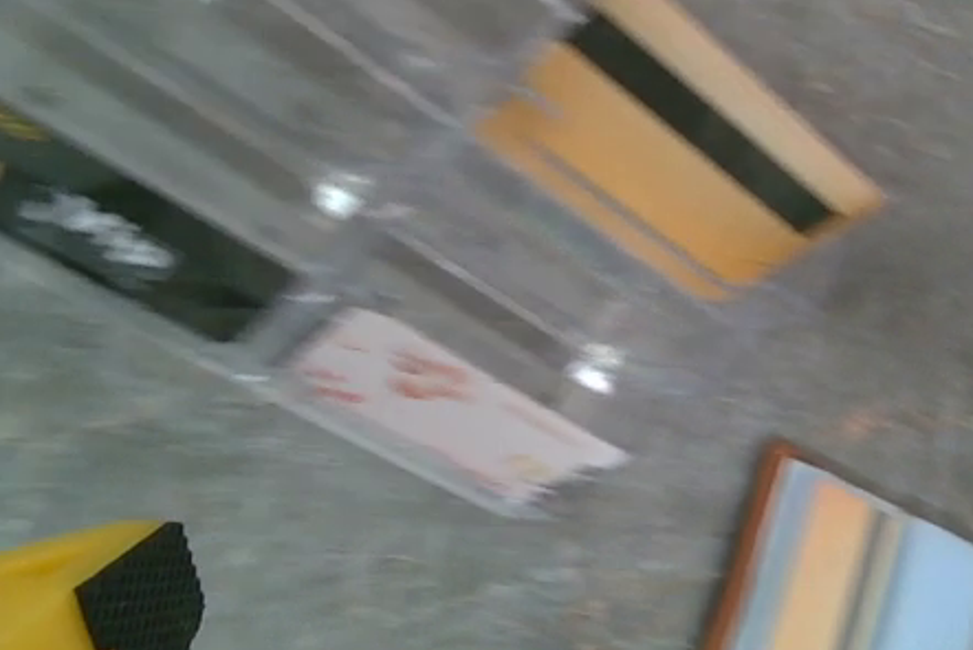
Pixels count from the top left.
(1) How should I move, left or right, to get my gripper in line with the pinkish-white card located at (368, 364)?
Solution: Left.
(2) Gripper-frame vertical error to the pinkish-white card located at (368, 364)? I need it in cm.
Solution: 5.8 centimetres down.
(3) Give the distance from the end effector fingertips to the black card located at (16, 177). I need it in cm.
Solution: 17.6 centimetres.
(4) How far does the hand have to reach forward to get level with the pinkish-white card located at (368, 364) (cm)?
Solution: 12.5 centimetres.
